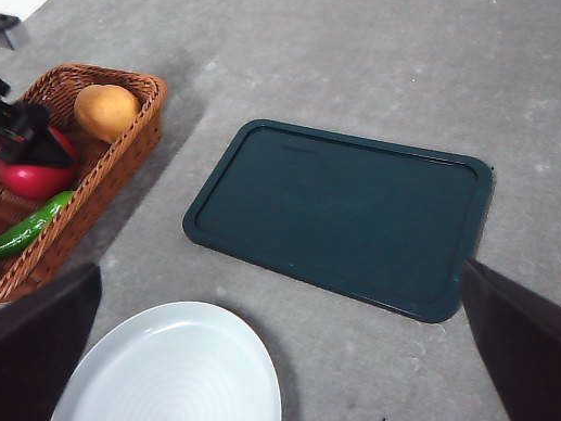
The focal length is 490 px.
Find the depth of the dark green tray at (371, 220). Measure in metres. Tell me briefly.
Looking through the camera, the dark green tray at (371, 220) is about 0.445 metres away.
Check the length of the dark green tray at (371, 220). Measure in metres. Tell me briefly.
The longest visible dimension of the dark green tray at (371, 220) is 0.269 metres.
